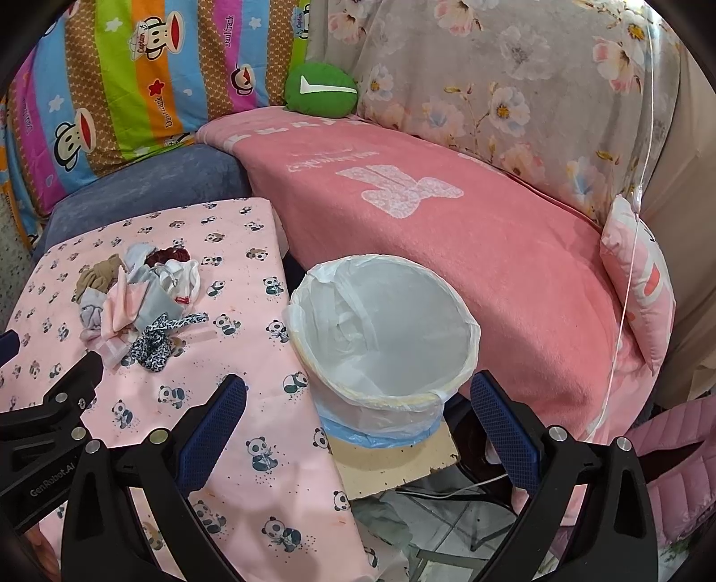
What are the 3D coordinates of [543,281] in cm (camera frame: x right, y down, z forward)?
(32.4, -3.6, 41.2)

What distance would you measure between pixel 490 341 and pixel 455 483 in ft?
2.450

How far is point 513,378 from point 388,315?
0.790 ft

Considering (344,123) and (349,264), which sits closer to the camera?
(349,264)

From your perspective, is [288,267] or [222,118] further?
[222,118]

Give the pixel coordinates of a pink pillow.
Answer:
(640, 287)

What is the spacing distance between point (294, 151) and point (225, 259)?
420 millimetres

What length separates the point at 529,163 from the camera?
720 mm

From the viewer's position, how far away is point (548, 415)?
332 mm

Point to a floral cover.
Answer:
(515, 81)

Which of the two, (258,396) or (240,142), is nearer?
(258,396)

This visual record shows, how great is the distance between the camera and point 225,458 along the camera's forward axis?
0.209 metres

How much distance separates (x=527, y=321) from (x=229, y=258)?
45.9cm

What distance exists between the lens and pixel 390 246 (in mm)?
448

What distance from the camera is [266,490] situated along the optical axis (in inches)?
7.73

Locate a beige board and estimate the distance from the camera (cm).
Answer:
(394, 457), 44.9 cm

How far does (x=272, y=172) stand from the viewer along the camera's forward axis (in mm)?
599

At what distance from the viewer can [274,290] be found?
36.6cm

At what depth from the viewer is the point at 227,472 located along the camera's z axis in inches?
7.87

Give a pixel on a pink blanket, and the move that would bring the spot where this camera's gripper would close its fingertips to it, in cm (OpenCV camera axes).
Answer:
(448, 233), offset (15.3, -15.5, 33.0)

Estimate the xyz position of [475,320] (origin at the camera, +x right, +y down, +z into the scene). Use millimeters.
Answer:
(156, 26, 353)
